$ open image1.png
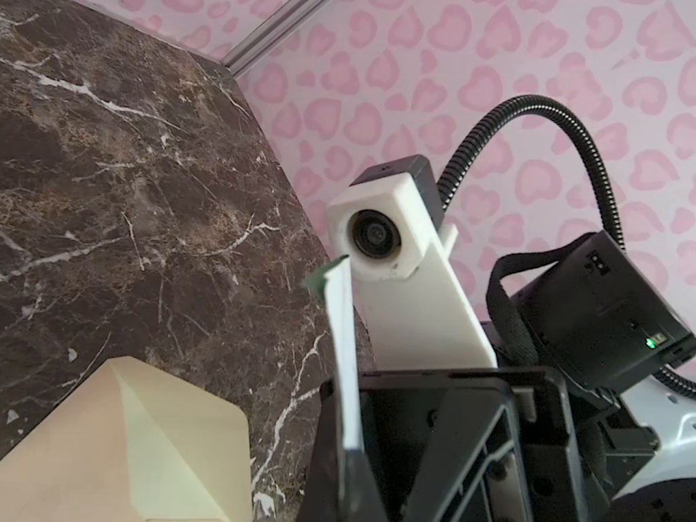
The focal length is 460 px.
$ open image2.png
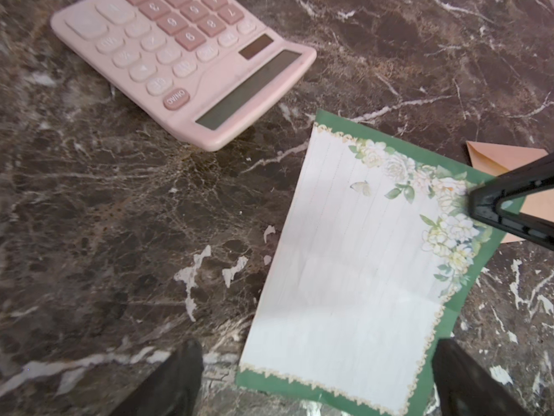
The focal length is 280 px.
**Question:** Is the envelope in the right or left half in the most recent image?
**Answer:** Right

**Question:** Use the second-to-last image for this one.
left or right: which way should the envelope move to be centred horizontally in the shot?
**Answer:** Right

